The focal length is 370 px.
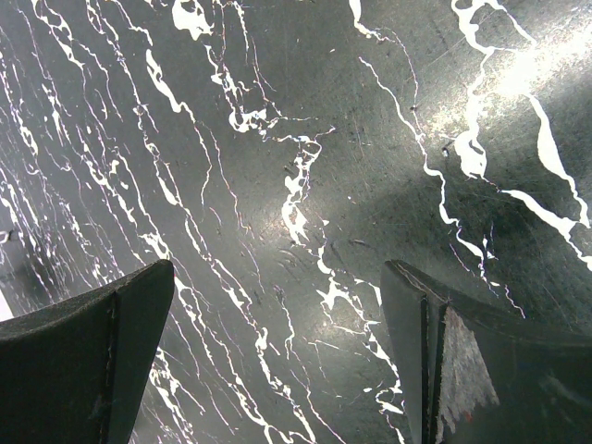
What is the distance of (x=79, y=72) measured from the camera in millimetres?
325

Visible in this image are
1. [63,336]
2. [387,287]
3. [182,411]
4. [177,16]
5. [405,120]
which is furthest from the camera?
[182,411]

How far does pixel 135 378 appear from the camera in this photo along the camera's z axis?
0.360 feet

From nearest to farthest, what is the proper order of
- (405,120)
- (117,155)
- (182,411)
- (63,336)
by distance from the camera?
(63,336), (405,120), (117,155), (182,411)

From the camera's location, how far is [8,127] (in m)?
0.45

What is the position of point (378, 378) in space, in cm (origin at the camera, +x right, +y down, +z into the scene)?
(5.0, 9.3, 21.9)

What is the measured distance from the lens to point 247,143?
0.755 feet

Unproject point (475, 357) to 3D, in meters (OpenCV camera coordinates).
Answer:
(0.039, 0.029, 0.078)

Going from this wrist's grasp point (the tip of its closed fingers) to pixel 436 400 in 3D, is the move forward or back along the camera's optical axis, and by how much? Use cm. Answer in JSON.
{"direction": "back", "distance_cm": 5.2}

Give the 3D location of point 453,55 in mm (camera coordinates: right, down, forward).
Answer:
(66, -72, 151)

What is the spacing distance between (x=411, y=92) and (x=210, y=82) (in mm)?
133

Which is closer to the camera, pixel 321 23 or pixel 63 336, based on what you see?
pixel 63 336

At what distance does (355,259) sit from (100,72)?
0.27 metres

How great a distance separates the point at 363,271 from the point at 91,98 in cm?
29.0

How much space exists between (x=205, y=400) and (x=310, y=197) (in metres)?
0.25

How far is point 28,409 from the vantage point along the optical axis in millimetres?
64

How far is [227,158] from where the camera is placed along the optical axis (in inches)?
9.63

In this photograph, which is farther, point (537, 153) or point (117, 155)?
point (117, 155)

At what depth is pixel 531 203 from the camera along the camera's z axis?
0.15m

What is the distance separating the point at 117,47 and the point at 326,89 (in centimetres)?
19.5

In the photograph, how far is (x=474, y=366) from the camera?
7.9 centimetres

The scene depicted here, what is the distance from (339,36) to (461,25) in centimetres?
5.7

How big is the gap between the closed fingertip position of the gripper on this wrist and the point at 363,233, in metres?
0.07

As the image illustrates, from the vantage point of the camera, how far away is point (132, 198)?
32.6 centimetres

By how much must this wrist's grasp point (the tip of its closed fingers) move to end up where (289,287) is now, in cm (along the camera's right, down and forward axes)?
(0.3, 2.4, 9.3)

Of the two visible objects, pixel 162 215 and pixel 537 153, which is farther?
pixel 162 215

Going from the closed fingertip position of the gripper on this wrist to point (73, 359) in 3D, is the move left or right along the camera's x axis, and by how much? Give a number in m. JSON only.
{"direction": "left", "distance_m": 0.039}
